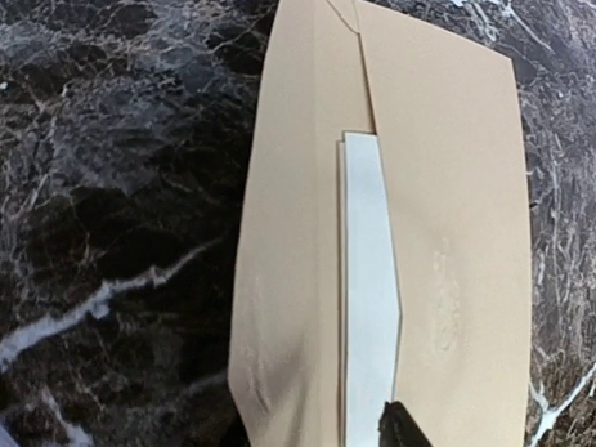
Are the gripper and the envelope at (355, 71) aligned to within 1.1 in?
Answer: no
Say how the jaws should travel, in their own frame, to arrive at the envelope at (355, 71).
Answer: right: 0.5 in, up: 2.5 in, forward: 3.3 in
